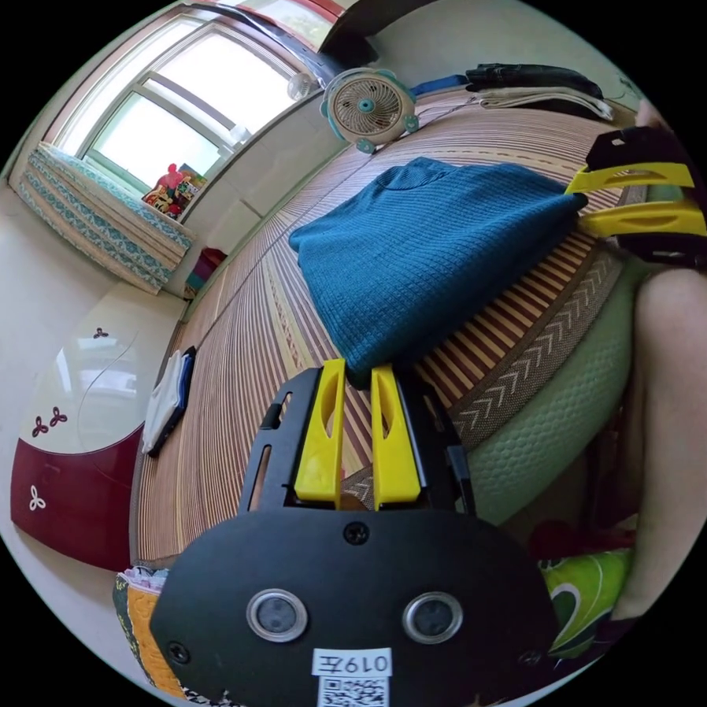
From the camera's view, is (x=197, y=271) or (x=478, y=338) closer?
(x=478, y=338)

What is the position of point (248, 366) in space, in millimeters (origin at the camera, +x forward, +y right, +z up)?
(434, -222, -26)

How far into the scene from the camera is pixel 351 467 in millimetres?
225

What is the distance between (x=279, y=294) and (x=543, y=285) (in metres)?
0.499

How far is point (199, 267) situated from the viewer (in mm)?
1782

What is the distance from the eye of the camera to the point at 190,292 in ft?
6.206

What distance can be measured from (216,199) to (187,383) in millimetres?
1796

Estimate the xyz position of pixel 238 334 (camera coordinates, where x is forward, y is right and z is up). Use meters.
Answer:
(0.555, -0.313, 0.055)

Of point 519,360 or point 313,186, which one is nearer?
point 519,360

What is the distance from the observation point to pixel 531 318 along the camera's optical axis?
16.7cm

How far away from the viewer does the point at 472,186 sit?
204 millimetres

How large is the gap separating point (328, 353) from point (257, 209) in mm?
2113

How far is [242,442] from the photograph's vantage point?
1.119 feet

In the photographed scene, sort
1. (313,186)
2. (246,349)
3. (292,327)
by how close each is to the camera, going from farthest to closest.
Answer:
(313,186)
(246,349)
(292,327)

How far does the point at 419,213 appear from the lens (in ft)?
0.847

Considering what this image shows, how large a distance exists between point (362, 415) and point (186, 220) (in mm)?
2400

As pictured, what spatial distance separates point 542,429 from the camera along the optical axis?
0.144m

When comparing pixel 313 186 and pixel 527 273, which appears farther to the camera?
pixel 313 186

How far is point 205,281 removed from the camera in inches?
74.55

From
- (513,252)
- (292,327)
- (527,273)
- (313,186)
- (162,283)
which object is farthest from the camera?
(162,283)

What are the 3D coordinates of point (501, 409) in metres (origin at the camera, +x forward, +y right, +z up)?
(0.164, 0.130, -0.047)

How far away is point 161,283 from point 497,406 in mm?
2553

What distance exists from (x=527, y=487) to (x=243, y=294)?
87.6cm
